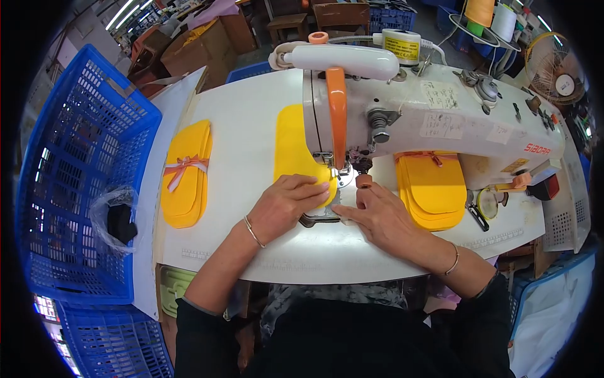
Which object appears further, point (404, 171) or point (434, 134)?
point (404, 171)

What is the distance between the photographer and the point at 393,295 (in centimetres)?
39.7

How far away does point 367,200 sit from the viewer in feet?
0.92

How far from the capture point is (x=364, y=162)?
213 millimetres

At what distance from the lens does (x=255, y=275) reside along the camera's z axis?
0.32 meters

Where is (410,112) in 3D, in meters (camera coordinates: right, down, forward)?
(0.086, -0.066, 0.138)

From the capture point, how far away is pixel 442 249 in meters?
0.23

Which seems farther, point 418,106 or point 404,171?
point 404,171

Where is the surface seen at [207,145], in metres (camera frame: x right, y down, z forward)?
(-0.244, -0.107, 0.411)

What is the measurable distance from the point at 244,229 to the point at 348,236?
16.9cm

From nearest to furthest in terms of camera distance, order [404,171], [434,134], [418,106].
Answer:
[418,106] < [434,134] < [404,171]

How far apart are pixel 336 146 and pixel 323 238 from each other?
0.21m

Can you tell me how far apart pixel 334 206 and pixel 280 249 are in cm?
11.9

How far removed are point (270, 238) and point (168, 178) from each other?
30.7cm

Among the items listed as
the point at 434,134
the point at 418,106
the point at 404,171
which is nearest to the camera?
the point at 418,106

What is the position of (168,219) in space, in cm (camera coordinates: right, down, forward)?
(-32.8, 6.8, 36.0)

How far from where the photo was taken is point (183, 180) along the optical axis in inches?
14.18

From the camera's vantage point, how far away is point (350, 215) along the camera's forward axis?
0.950ft

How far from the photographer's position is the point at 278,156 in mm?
368

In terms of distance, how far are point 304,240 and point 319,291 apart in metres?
0.24

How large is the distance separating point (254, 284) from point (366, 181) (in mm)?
578

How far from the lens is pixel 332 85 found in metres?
0.11
